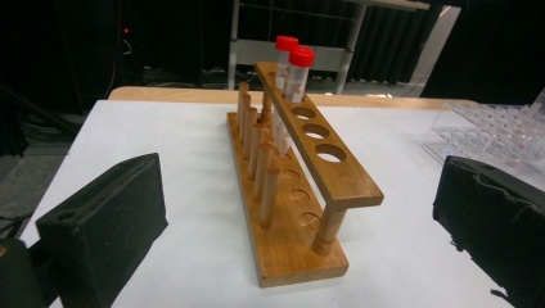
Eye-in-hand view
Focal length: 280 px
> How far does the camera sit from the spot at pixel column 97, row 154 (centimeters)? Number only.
29.0
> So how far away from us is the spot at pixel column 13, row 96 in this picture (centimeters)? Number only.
105.6
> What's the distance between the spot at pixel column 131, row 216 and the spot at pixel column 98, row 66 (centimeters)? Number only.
144.1
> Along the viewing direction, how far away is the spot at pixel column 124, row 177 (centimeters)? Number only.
6.9
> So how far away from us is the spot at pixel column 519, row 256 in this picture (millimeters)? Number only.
63
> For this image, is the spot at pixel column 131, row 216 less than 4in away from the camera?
Yes
